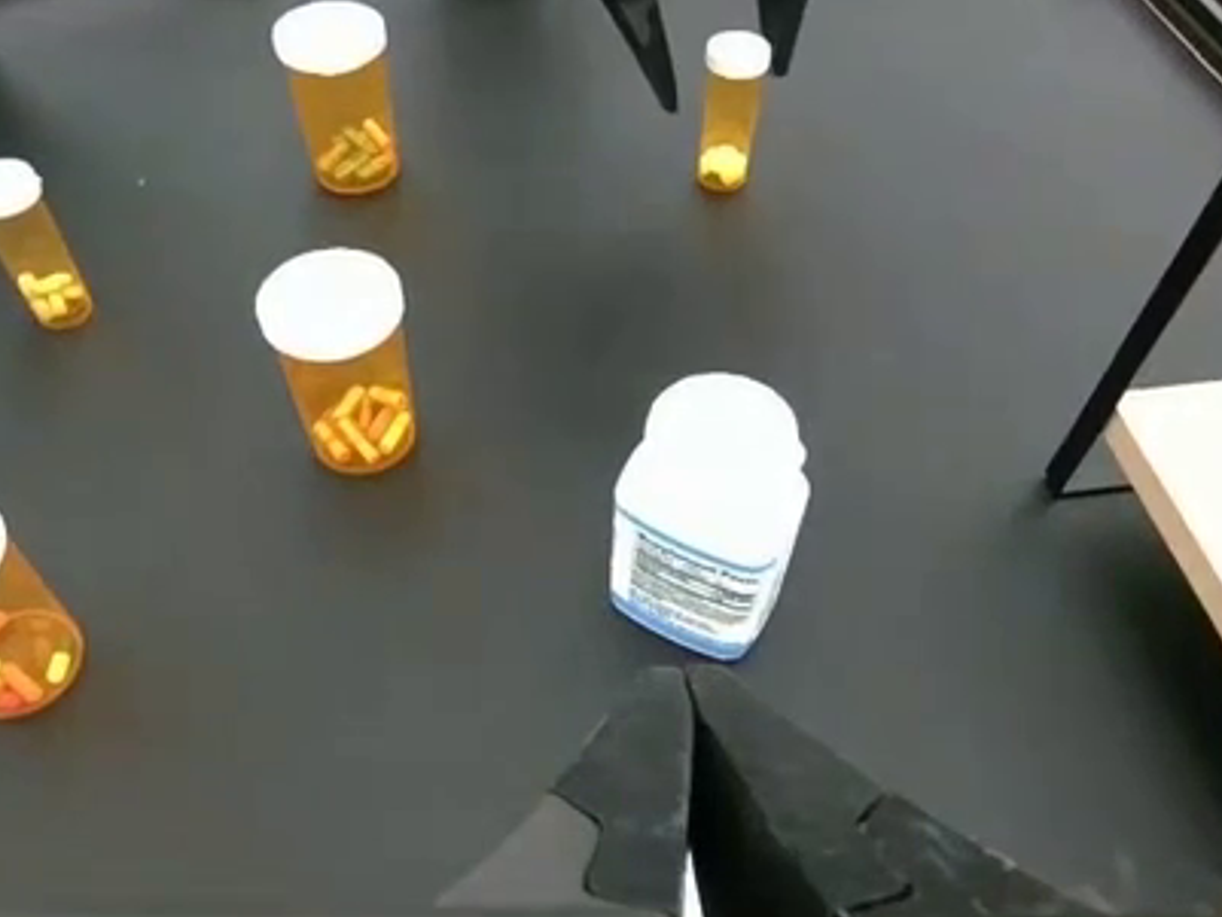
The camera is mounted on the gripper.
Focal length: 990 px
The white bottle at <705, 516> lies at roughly 10.3 in from the camera.
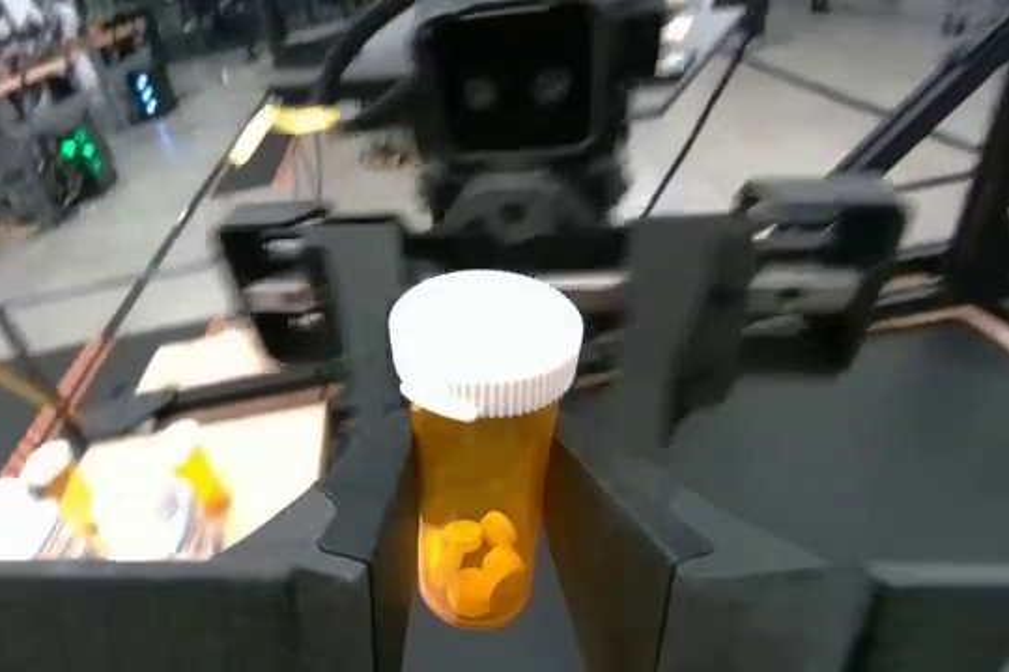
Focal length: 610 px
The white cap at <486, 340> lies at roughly 3.1 in from the camera.
